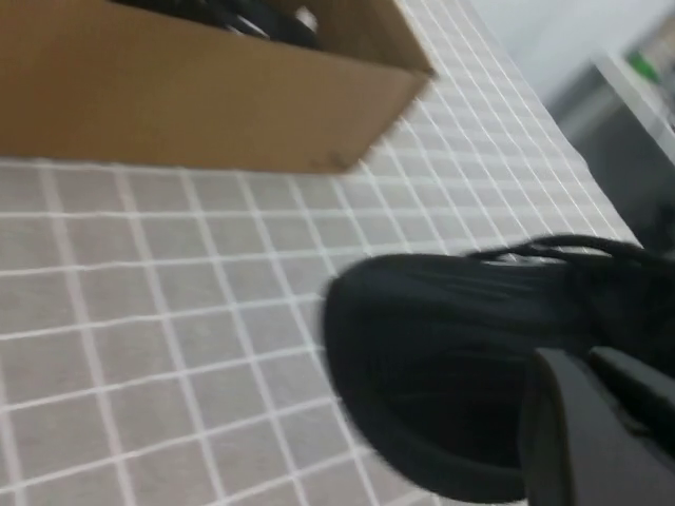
Input: If you measured straight from point [364, 108] to point [276, 125] with a ruler, what would you get? Answer in centimeters. Number only.
Output: 6.9
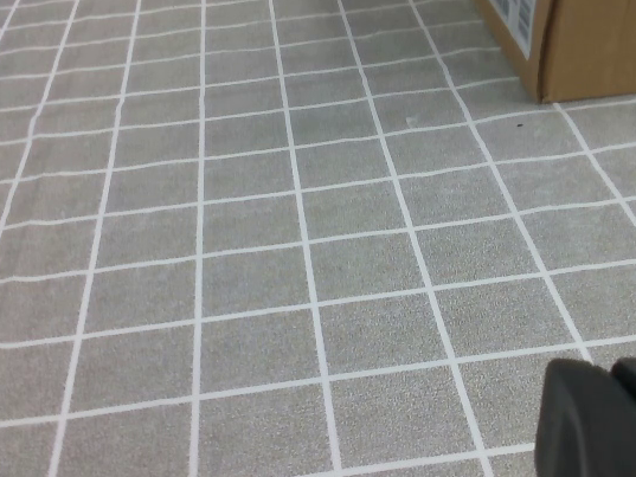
Input: If you measured straight from point [455, 434] to point [132, 246] with a ruler, what would you get? Answer in centimeters. Number only.
Output: 17.5
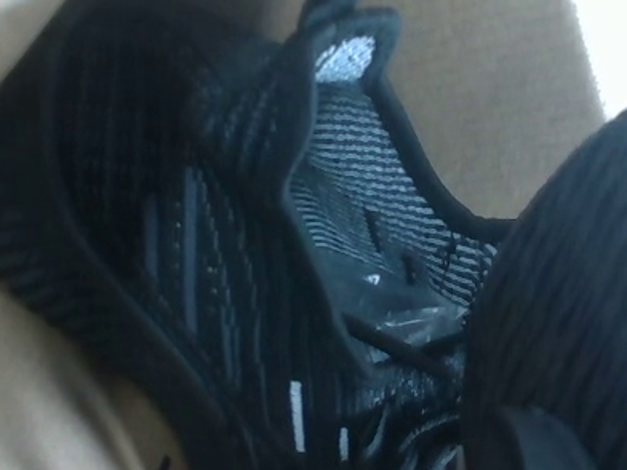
Input: If you measured straight from point [288, 27] to point [378, 408] with a ruler, what would you get? Answer in centimeters. Number only.
Output: 10.0
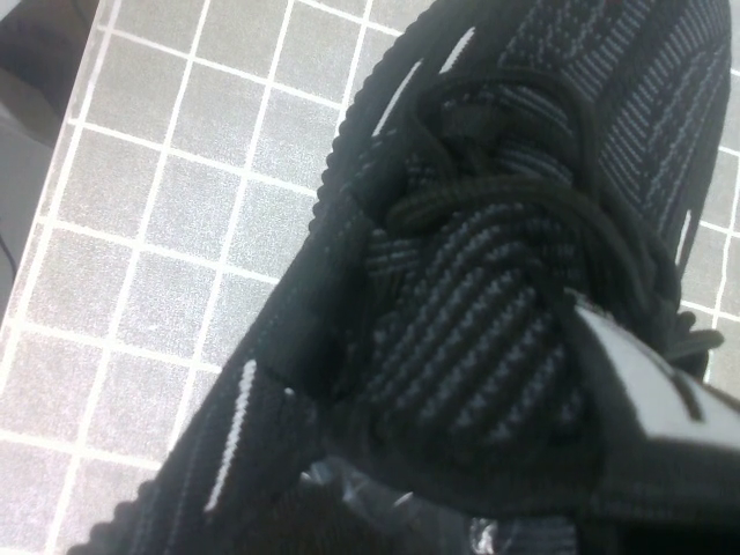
Input: If you measured straight from point [199, 149] to point [309, 39] with a ruler, what would you get? Answer in centimeters. Number only.
Output: 8.3
